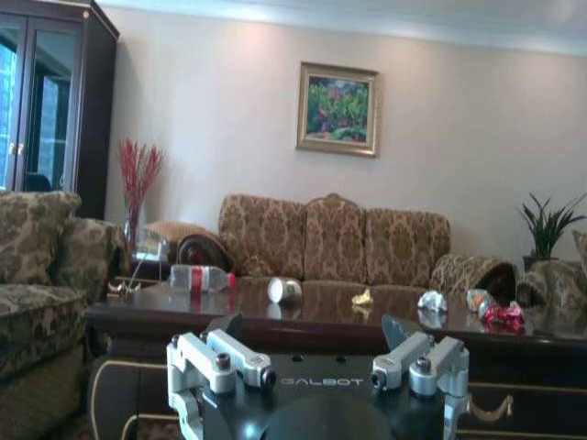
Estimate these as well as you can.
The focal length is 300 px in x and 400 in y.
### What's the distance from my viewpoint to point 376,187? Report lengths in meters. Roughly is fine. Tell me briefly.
Around 2.9 m.

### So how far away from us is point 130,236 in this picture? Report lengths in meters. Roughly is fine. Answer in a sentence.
Point 130,236 sits about 2.6 m away.

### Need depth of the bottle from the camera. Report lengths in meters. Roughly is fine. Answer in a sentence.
That's 1.0 m.

